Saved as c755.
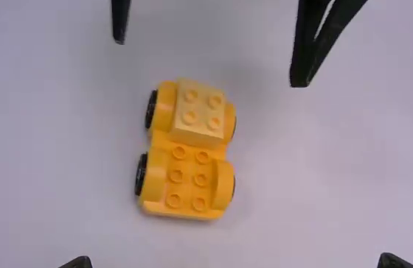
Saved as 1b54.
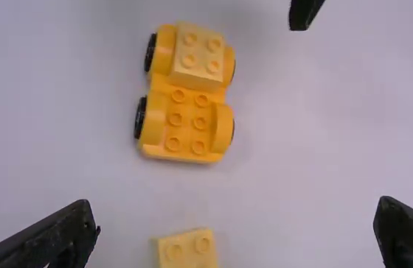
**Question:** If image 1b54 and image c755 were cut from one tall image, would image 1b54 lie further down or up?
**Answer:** Down.

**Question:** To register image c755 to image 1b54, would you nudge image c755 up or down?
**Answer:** Up.

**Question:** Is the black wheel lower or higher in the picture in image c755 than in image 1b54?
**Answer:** Lower.

